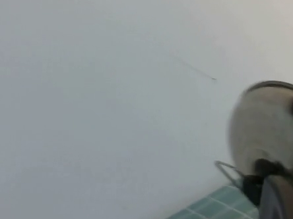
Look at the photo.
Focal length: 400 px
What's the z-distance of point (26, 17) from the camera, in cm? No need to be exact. I'd say 59 centimetres.
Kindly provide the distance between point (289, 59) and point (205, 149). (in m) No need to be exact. Somewhere around 0.28 metres.
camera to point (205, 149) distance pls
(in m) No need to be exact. 0.79 metres, roughly.
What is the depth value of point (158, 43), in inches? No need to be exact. About 28 inches from the camera.
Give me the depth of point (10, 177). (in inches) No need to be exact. Its depth is about 24 inches.
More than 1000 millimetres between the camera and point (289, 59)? no
